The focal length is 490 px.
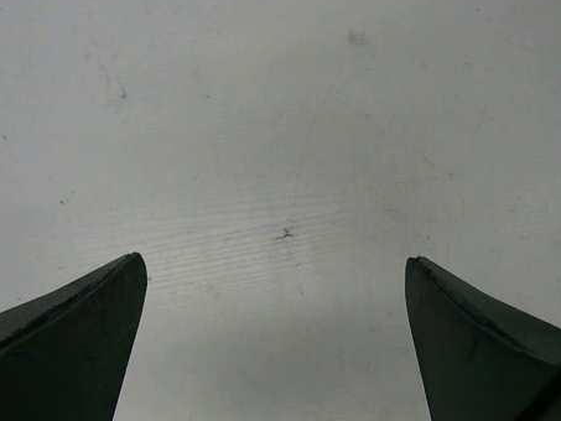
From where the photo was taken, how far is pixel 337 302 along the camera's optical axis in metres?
0.362

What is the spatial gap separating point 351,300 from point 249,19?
239mm

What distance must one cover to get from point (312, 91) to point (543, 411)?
0.345 metres

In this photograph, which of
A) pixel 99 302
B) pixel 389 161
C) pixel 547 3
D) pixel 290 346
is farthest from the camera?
pixel 547 3

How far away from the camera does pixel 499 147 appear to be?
0.384 metres

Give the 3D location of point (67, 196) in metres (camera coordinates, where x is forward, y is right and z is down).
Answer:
(0.372, -0.161, -0.011)

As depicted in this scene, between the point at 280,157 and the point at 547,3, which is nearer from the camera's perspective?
the point at 280,157

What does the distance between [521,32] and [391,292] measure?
0.246 metres

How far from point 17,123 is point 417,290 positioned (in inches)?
14.01

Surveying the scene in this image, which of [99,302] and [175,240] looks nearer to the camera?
[99,302]

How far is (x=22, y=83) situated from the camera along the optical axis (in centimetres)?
38.5

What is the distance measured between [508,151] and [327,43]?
0.170 meters

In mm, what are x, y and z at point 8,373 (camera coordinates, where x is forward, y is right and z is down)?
(79, -44, 26)

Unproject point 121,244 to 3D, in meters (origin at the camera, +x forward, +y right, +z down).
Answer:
(0.366, -0.118, 0.025)

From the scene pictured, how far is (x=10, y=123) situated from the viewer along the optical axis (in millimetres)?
380

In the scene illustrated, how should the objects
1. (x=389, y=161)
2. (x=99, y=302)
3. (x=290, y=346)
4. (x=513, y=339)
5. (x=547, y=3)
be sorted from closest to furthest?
(x=513, y=339) → (x=99, y=302) → (x=290, y=346) → (x=389, y=161) → (x=547, y=3)

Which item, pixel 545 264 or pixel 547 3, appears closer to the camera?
pixel 545 264

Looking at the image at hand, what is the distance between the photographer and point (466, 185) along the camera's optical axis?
1.242ft

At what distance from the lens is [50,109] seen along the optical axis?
382 millimetres

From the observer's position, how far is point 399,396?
35.2cm

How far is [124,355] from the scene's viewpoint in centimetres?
13.4

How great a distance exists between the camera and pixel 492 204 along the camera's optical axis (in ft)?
1.234
